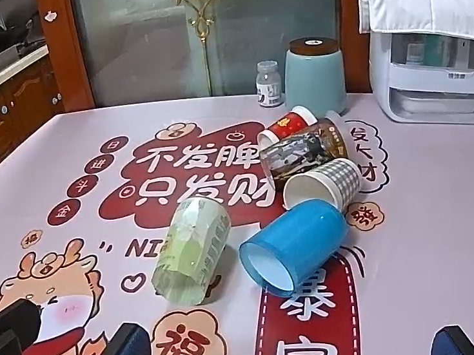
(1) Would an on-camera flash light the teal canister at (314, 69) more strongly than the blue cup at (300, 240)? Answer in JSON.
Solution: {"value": "no"}
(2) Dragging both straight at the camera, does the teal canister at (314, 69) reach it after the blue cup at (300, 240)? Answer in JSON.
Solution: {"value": "yes"}
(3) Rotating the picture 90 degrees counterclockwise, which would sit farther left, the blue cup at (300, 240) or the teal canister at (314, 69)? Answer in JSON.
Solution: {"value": "the teal canister"}
